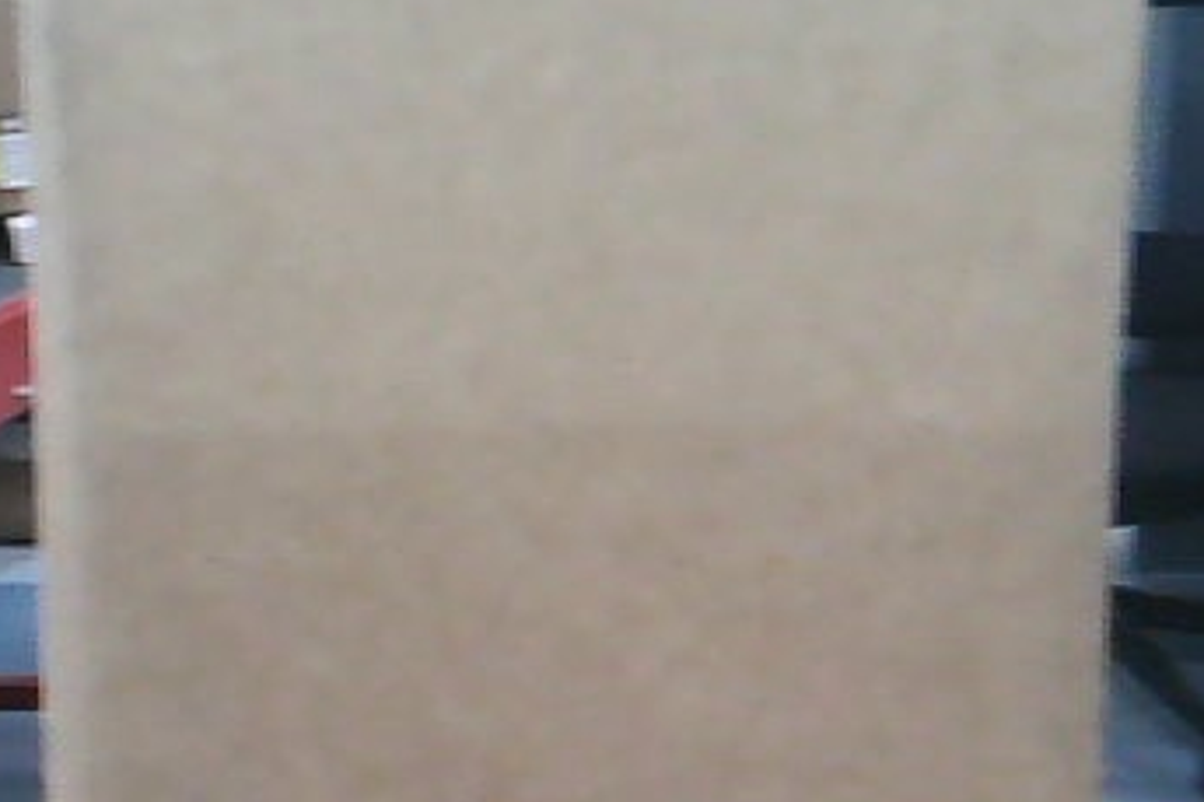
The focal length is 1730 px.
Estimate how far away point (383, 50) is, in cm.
7.1
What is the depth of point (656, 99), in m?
0.07
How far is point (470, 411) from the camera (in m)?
0.07
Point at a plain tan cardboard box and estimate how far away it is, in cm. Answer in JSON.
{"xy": [586, 187], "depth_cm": 7.1}
